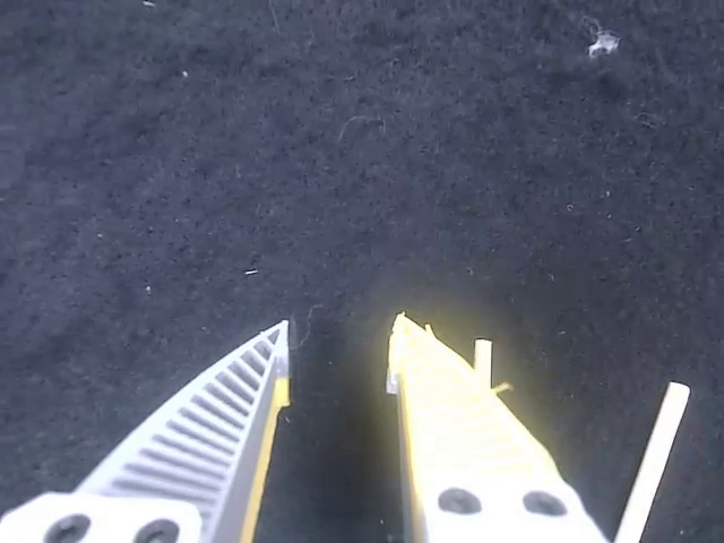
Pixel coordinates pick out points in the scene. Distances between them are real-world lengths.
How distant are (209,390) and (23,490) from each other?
0.222 ft

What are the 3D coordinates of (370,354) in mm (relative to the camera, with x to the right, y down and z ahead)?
(6, 25, 143)

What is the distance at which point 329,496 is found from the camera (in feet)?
0.464

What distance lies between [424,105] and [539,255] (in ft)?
0.179

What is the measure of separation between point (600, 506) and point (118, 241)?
6.20 inches

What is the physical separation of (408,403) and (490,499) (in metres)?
0.028

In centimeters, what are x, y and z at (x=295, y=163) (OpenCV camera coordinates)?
(-1.4, -2.7, 13.9)

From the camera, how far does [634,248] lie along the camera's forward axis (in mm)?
157

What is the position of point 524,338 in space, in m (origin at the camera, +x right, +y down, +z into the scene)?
(0.051, 0.022, 0.151)

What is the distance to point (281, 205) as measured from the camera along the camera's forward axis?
0.138m

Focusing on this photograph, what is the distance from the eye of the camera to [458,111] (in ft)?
0.481

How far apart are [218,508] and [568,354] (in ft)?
0.376

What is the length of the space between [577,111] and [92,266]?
0.142 metres

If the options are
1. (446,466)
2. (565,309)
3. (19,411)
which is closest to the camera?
(446,466)

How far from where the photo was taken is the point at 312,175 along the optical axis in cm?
14.0

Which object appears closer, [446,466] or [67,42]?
[446,466]

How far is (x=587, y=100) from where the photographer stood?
0.505 feet

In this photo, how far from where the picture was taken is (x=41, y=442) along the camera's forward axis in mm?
128

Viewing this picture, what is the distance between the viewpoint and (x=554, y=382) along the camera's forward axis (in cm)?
15.3

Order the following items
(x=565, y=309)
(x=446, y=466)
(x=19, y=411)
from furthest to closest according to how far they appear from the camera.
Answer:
(x=565, y=309), (x=19, y=411), (x=446, y=466)

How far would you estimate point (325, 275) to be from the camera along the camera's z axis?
14.1cm

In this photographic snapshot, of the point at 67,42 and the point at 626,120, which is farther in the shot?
the point at 626,120

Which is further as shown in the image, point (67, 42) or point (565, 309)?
point (565, 309)
